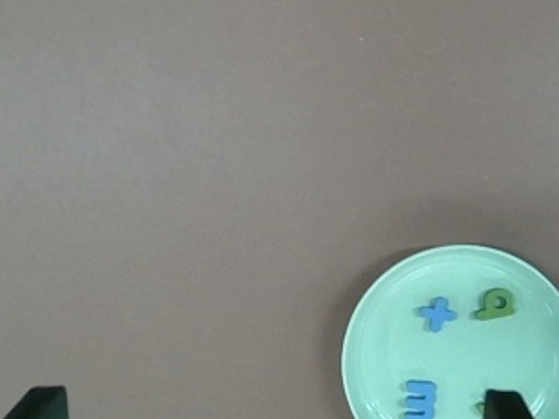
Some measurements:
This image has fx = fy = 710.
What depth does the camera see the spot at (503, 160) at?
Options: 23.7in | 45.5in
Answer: 23.7in
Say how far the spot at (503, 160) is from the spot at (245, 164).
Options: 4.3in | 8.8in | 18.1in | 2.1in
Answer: 8.8in
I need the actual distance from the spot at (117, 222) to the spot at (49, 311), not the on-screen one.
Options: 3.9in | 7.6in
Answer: 3.9in
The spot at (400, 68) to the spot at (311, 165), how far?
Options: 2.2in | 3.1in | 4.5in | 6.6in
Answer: 4.5in
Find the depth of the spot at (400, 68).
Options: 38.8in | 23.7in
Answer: 23.7in
